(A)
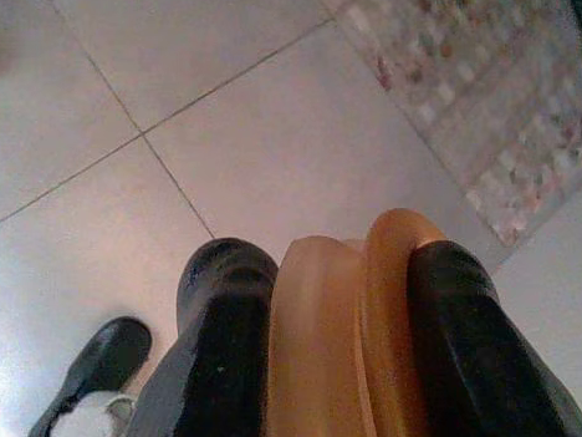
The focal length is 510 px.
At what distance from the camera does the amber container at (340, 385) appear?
0.069 m
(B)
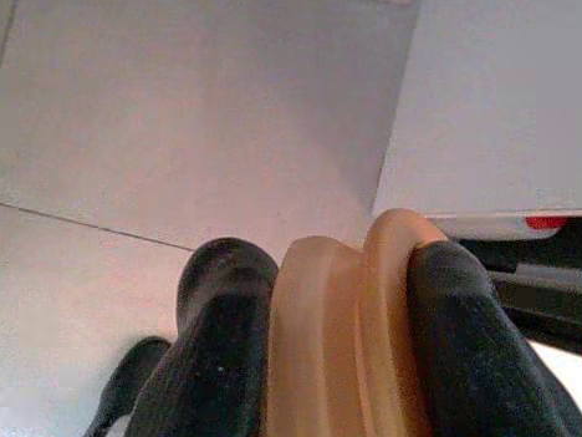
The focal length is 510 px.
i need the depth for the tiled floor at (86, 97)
0.612 m
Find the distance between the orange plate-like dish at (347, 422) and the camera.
0.064 m
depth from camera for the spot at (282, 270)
0.091 m
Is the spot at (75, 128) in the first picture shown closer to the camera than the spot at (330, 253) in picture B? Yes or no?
No
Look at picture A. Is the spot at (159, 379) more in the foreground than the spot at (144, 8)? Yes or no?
Yes
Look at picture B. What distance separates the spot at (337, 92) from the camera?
0.674 m
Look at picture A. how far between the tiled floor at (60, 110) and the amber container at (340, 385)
0.621 m
